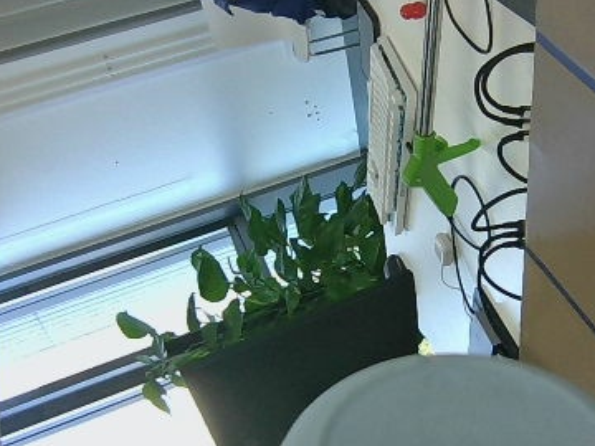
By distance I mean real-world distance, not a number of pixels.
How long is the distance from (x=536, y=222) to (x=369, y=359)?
42.7 cm

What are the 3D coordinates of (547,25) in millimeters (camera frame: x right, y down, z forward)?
(192, -152, 575)

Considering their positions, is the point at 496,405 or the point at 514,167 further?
the point at 514,167

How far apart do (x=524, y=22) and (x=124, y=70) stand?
3085 millimetres

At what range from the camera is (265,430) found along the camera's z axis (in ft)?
3.600

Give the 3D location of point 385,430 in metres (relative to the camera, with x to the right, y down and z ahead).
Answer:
(0.014, 0.032, 0.119)

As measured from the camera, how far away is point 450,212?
3.367 ft

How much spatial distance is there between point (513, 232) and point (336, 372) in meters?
0.350

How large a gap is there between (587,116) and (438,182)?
1.367 ft

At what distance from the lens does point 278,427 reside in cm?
110.6

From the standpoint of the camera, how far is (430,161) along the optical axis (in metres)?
0.943

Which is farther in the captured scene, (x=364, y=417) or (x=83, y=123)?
(x=83, y=123)

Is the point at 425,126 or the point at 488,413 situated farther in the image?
the point at 425,126

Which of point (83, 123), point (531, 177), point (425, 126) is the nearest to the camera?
point (531, 177)

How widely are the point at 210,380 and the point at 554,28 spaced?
2.025 feet

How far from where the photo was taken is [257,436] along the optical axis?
1103 mm

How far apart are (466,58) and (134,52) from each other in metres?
2.881

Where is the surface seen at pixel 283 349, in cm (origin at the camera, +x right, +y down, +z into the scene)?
(-1.7, 16.1, 98.9)

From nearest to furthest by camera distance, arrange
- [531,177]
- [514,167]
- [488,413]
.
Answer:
1. [488,413]
2. [531,177]
3. [514,167]

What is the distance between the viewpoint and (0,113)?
3606 mm

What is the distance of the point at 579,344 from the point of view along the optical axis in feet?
2.344

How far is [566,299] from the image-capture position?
2.332 feet

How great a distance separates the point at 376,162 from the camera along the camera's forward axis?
141.8cm
